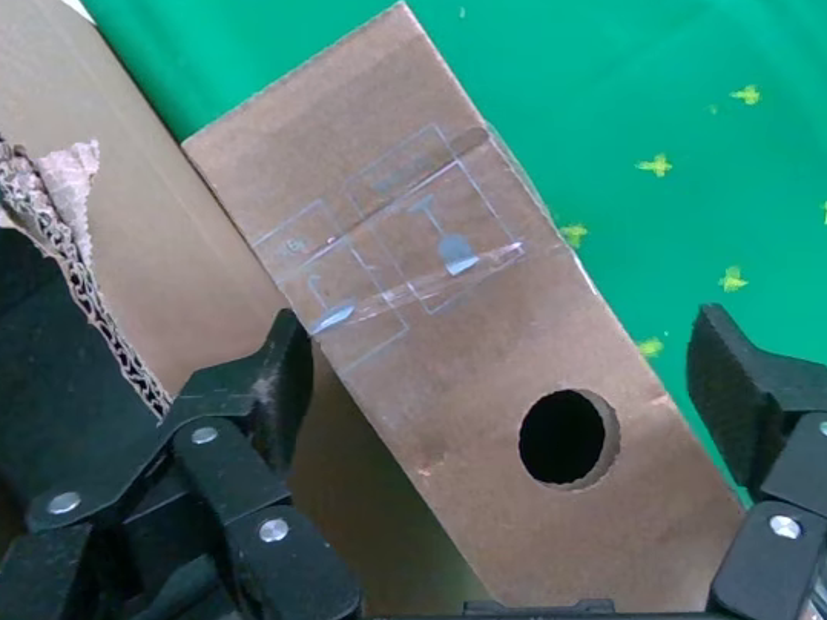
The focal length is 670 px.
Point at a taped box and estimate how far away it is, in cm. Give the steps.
Pixel: (376, 197)
Opposite edges: (372, 422), (586, 277)
Size in pixels = √((586 − 372)² + (422 − 277)²) = 258 px
Real size ≈ 5.5 cm
Depth = focal length × real size ÷ size in pixels = 670 × 5.5 ÷ 258 = 14.3 cm
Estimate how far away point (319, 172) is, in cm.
14.1
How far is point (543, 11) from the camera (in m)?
0.36
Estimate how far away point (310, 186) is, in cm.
14.1
